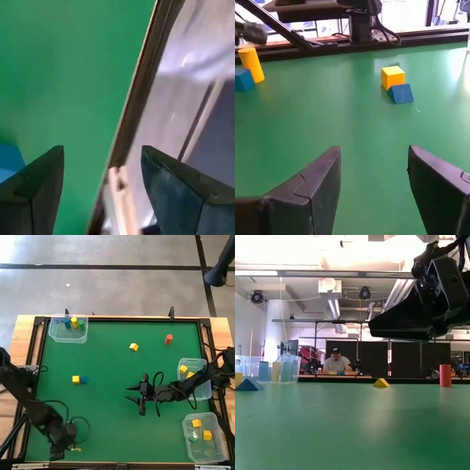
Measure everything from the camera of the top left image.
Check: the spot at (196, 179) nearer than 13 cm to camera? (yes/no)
Yes
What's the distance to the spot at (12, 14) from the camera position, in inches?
4.3 in
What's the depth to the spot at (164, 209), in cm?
8.5 cm
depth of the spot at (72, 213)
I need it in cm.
20.5 cm
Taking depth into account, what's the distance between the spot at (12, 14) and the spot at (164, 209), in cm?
12.2 cm
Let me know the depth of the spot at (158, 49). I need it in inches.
7.1 in
